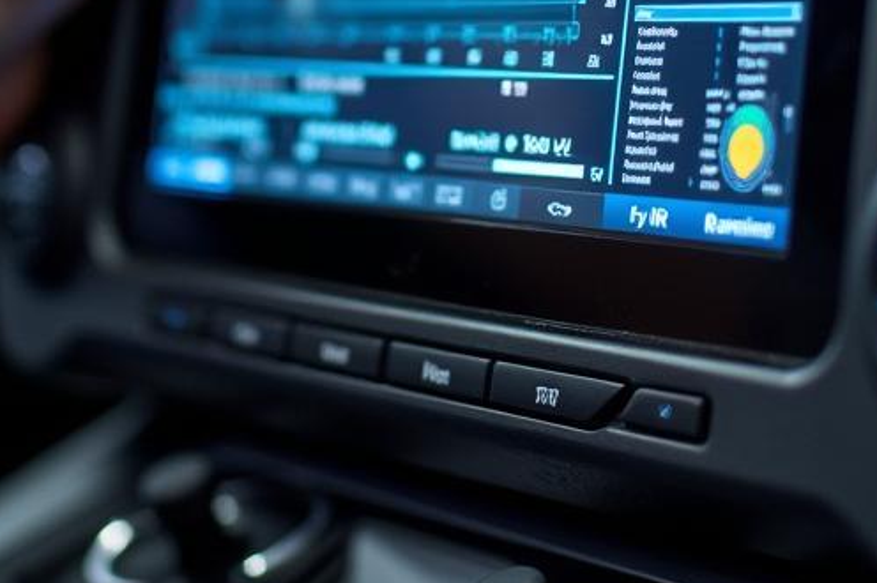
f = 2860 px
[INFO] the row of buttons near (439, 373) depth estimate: 23.3 inches
